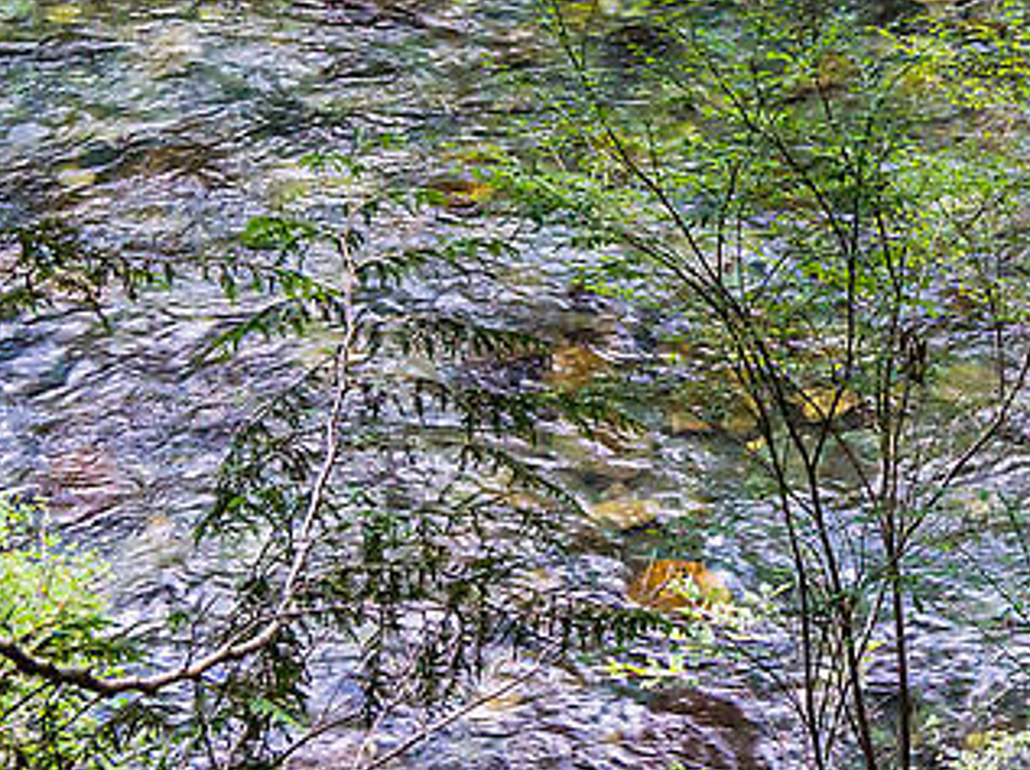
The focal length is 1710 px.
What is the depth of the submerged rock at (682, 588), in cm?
470.7
